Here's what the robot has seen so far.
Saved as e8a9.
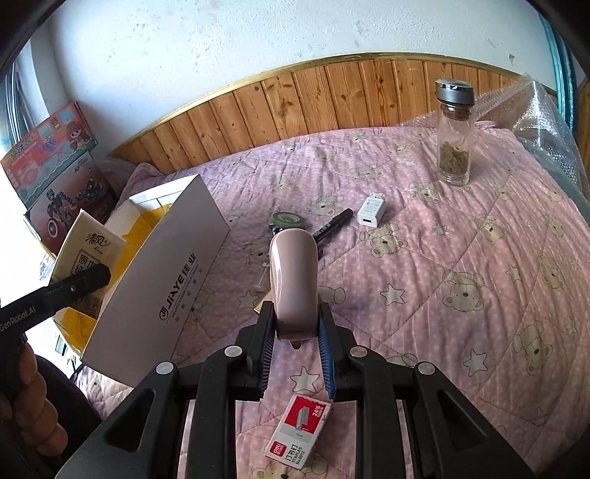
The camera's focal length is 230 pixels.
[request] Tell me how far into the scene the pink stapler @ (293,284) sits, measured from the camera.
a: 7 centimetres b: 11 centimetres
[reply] b
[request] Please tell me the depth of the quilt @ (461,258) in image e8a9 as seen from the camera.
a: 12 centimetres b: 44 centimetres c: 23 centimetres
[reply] c
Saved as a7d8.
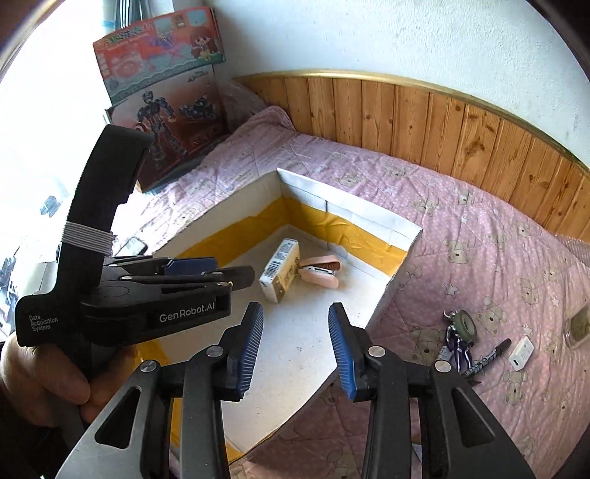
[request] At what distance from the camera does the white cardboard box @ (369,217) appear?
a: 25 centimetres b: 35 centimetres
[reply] a
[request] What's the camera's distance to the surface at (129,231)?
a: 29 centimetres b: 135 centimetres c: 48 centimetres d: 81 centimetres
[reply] c
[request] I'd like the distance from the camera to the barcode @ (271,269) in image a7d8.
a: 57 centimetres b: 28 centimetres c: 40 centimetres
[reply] b
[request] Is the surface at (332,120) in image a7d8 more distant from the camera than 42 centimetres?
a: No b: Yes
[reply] b
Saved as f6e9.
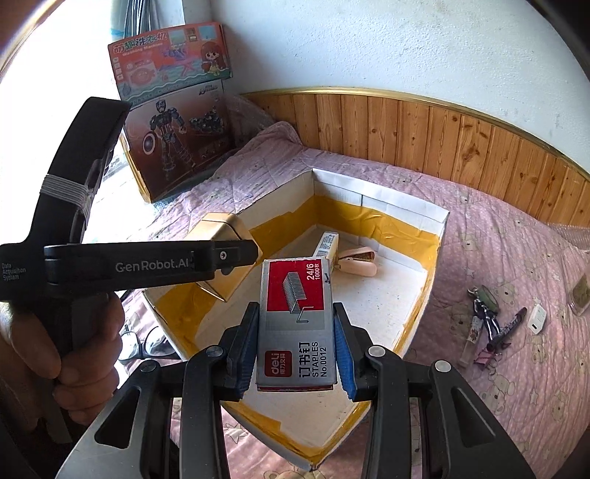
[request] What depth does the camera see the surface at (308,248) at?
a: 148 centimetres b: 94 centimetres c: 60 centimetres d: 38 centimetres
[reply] d
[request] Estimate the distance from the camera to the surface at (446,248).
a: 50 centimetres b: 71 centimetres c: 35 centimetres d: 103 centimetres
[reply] c
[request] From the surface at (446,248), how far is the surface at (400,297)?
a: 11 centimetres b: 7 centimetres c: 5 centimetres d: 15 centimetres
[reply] d
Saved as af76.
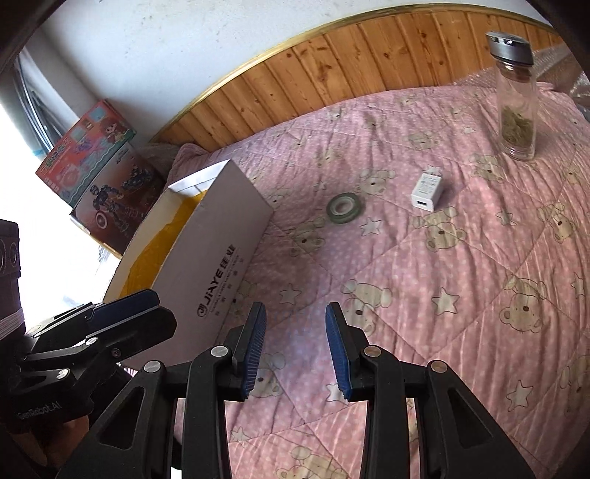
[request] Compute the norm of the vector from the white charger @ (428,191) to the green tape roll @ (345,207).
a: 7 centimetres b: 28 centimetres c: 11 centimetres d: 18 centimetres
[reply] c
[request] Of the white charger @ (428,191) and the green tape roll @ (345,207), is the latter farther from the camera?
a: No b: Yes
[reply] b
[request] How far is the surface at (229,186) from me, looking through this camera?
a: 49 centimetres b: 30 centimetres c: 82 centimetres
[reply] b
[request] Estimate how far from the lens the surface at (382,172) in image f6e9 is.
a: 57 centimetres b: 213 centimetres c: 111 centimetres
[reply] a
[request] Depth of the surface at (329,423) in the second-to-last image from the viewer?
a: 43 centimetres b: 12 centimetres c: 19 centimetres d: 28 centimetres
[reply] c
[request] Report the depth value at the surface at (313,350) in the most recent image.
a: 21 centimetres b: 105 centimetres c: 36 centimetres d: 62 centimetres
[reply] a
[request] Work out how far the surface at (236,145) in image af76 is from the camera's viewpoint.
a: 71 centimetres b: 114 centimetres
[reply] a
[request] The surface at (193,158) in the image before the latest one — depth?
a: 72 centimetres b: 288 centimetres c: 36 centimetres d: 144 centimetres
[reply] a
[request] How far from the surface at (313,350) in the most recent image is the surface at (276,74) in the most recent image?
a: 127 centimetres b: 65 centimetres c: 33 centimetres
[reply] b
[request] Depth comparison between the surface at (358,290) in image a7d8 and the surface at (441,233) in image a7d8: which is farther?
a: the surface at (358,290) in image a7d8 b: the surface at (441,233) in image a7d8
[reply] b
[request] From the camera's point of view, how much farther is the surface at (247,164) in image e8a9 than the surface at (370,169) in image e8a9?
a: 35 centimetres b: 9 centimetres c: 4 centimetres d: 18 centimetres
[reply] d
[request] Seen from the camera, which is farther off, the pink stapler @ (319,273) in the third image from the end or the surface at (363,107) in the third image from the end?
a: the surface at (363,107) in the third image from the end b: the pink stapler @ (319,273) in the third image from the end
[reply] a
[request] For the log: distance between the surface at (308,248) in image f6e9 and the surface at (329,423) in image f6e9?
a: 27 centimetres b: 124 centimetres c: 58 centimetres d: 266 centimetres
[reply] a
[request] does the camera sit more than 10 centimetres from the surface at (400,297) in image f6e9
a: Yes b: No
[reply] a
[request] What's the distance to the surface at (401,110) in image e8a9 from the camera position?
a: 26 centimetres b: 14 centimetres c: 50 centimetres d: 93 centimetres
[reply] c
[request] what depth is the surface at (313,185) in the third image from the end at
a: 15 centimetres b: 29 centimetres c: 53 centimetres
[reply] b
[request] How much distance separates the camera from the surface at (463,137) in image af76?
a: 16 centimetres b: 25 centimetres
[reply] b
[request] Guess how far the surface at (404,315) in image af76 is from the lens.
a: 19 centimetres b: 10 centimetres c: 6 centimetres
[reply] a
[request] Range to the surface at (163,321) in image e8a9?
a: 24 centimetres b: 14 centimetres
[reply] a
